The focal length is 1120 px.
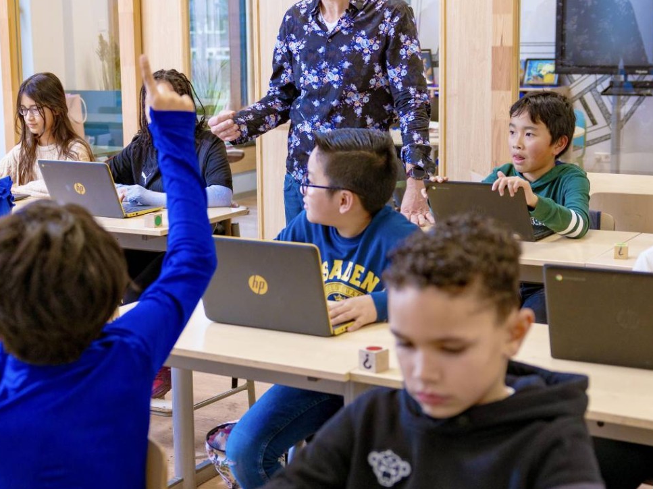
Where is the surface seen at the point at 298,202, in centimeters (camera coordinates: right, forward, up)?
(-9, 355, 13)

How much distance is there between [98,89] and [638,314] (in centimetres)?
450

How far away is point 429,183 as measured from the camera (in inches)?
125

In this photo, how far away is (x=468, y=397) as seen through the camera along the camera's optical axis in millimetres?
1312

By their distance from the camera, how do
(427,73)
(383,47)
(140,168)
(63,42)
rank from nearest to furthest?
(383,47) → (140,168) → (427,73) → (63,42)

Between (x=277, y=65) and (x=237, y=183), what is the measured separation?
3729 millimetres

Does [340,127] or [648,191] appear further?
[648,191]

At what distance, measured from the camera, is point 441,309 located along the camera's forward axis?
126cm

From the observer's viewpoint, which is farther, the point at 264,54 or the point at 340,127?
the point at 264,54

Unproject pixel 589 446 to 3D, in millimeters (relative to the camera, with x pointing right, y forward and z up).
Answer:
(300, 1312, -231)

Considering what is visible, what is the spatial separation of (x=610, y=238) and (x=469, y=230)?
2107 mm

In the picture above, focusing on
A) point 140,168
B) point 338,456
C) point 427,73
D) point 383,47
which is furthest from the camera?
point 427,73

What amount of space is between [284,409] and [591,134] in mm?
2747

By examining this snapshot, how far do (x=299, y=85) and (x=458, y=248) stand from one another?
241cm

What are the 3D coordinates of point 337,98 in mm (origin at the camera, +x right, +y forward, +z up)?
(35, 3518, 455)

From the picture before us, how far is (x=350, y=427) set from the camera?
1.42 meters

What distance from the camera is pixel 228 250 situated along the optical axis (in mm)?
2213

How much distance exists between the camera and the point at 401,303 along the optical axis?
4.23 feet

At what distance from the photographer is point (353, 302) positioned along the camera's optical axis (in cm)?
227

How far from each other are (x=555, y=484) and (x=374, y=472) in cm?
23

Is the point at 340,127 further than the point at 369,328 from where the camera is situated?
Yes

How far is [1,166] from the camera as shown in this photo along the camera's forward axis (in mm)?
4446

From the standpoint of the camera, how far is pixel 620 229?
429 cm
